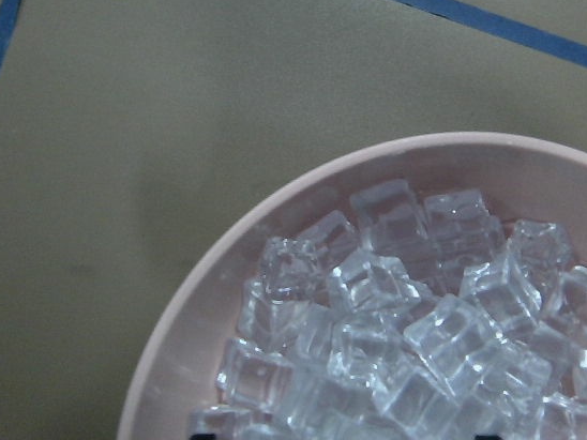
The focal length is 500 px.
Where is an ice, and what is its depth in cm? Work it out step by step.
Pixel: (253, 378)
Edges: (243, 406), (262, 351)
Size in the image = √((262 - 243)² + (406 - 351)²) = 58 px
Real size ≈ 2.2 cm
Distance = focal length × real size / size in the image = 500 × 2.2 / 58 = 19.0 cm
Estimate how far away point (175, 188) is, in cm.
23.2
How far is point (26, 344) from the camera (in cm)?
22.7
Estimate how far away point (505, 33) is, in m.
0.24
